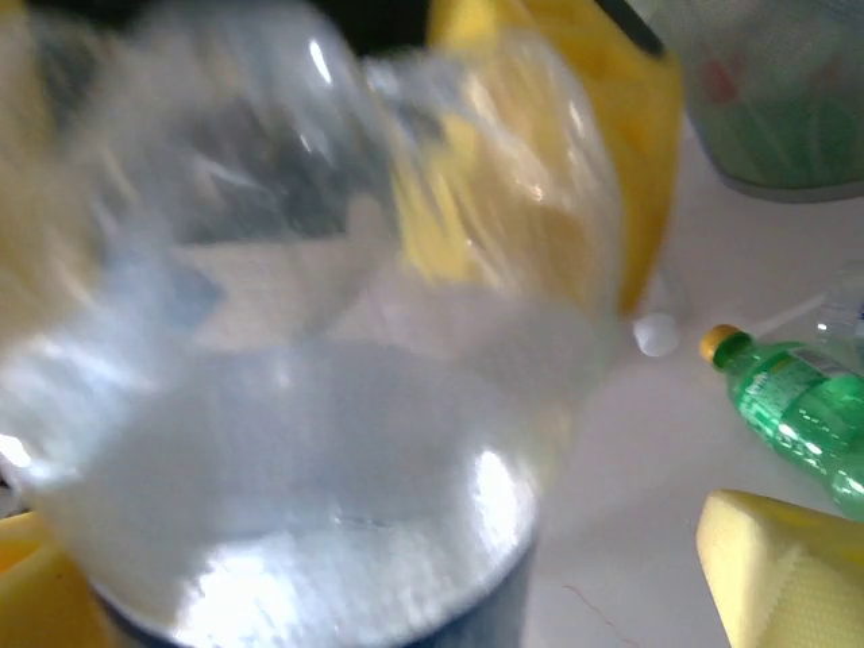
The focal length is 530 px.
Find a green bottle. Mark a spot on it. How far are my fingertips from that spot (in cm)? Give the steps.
Where the fingertips would meet: at (436, 513), depth: about 9.4 cm
Green bottle: at (799, 398), depth: about 28.8 cm
Forward = object depth - fingertip depth = 28.8 - 9.4 = 19.4 cm
Right of the fingertips: about 20.2 cm
Down from the fingertips: about 0.7 cm
Distance = sqrt(forward^2 + right^2 + down^2) = sqrt(19.4^2 + 20.2^2 + 0.7^2) = 28.0 cm
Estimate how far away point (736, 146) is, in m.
0.410
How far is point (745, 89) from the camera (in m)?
0.359
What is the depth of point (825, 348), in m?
0.320
